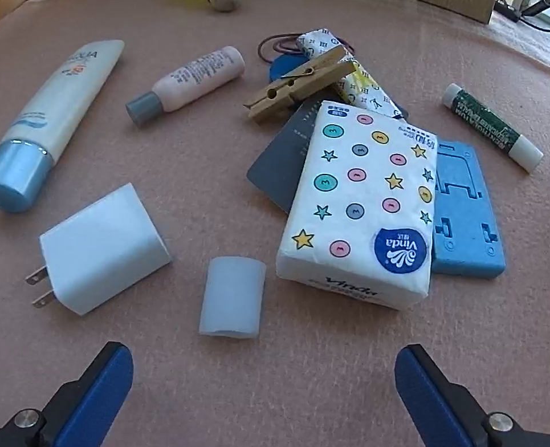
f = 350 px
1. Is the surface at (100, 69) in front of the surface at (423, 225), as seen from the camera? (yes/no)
no
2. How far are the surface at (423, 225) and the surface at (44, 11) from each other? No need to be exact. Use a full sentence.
Taking depth into account, the surface at (423, 225) and the surface at (44, 11) are 49 centimeters apart.
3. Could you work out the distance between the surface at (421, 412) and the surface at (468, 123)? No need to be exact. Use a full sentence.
The surface at (468, 123) lies at a distance from the surface at (421, 412) of about 17 centimeters.
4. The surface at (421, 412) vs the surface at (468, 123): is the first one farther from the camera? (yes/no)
no
